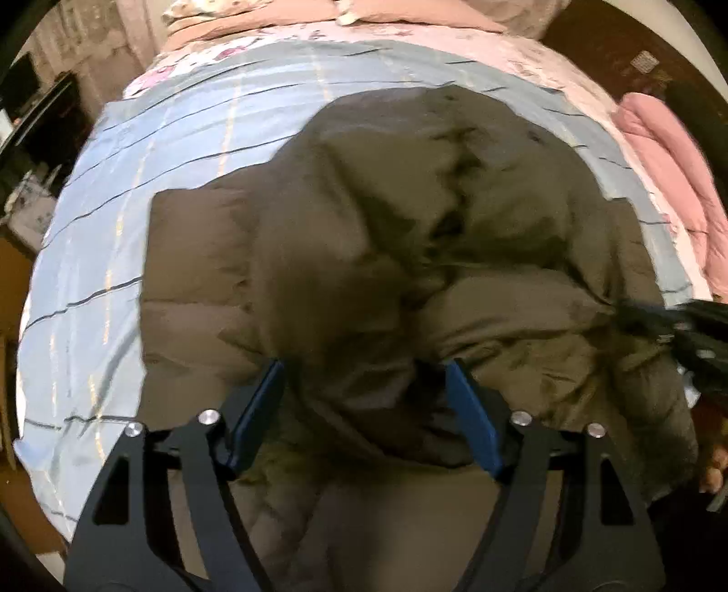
Q: Is the separation between the spot at [389, 378] and the camera under 0.3 m?
A: Yep.
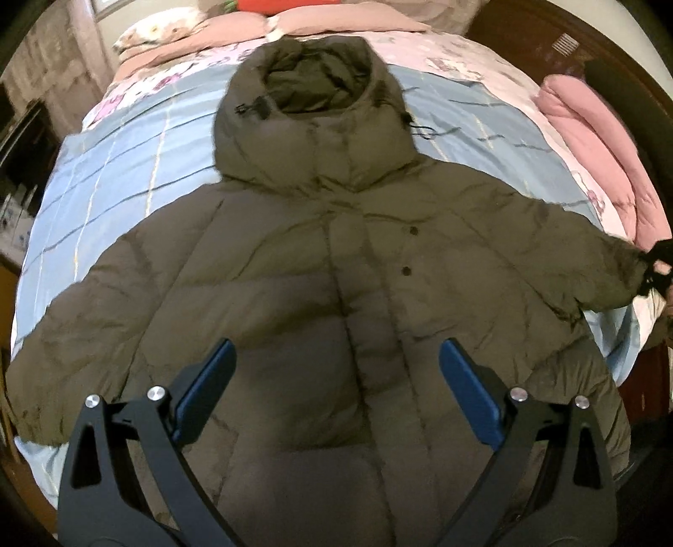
Q: Is the separation between the spot at [131, 173] and the camera under 0.2 m?
A: Nope.
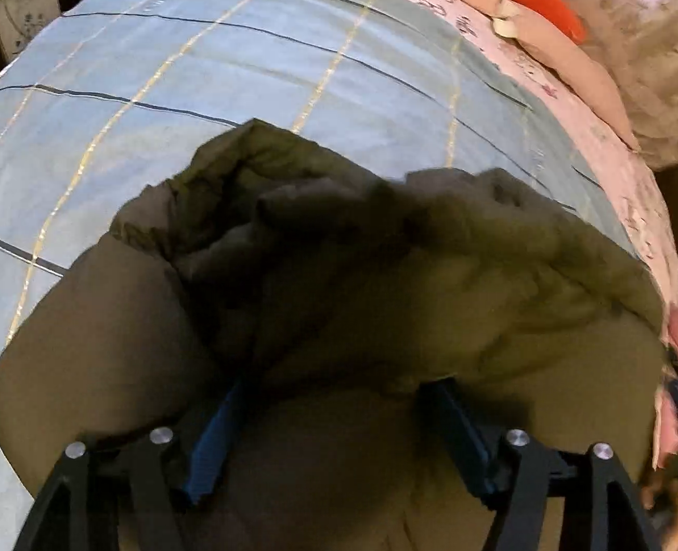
Q: Is the separation between the spot at [514, 267] and the camera under 0.09 m?
A: Nope.
